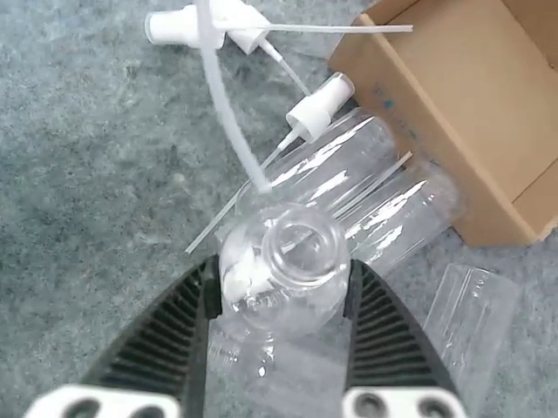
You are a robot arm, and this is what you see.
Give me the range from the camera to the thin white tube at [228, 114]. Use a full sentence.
In camera coordinates, the thin white tube at [228, 114] has a depth of 0.242 metres.

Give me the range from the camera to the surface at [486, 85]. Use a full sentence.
In camera coordinates, the surface at [486, 85] has a depth of 0.281 metres.

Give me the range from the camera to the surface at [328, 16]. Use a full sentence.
In camera coordinates, the surface at [328, 16] has a depth of 0.266 metres.

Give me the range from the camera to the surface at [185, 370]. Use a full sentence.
In camera coordinates, the surface at [185, 370] has a depth of 0.089 metres.

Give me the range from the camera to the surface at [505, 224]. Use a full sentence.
In camera coordinates, the surface at [505, 224] has a depth of 0.212 metres.

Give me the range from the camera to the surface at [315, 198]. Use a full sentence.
In camera coordinates, the surface at [315, 198] has a depth of 0.233 metres.

